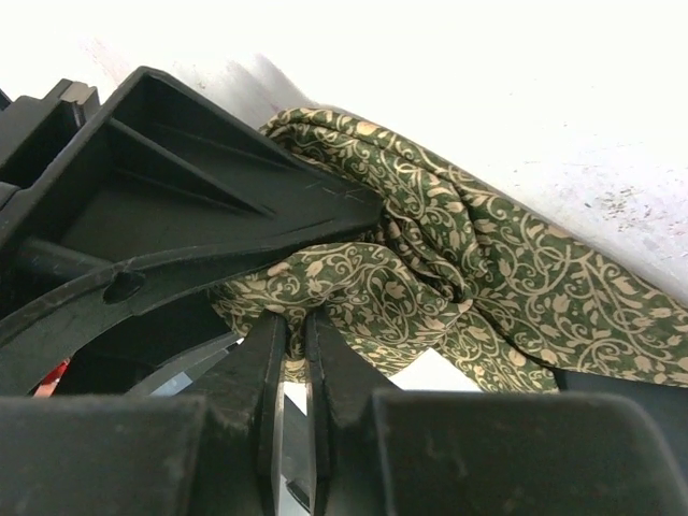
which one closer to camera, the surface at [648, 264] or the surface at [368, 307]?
The surface at [648, 264]
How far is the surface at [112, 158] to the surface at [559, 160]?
0.113 meters
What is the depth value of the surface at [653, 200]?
0.108 meters
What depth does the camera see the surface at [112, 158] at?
0.120 meters
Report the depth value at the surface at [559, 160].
0.115 meters
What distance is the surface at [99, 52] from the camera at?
0.214 meters
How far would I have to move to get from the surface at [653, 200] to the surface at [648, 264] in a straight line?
0.017 meters
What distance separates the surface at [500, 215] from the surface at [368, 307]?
0.045 meters
